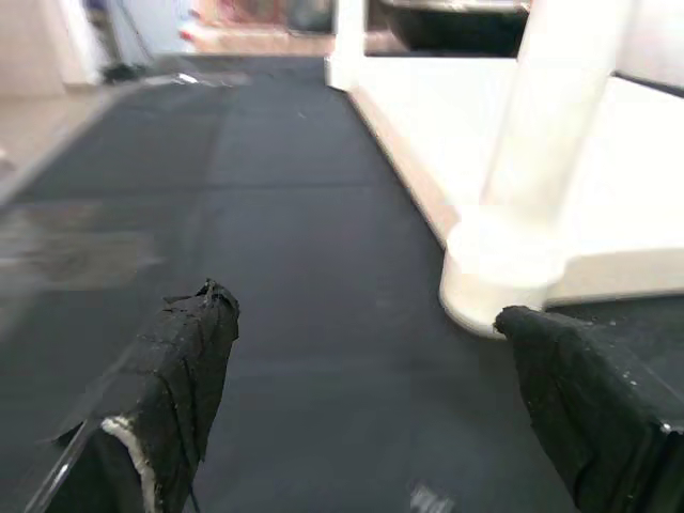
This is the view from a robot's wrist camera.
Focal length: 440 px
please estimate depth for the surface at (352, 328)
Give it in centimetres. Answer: Maybe 25.3 centimetres.
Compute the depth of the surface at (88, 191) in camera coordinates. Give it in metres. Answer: 0.371 metres.
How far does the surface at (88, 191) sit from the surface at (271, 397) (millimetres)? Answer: Roughly 274 millimetres.
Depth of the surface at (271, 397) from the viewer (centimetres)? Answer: About 21.3 centimetres from the camera.
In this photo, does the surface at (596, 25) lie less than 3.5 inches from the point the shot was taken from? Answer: no
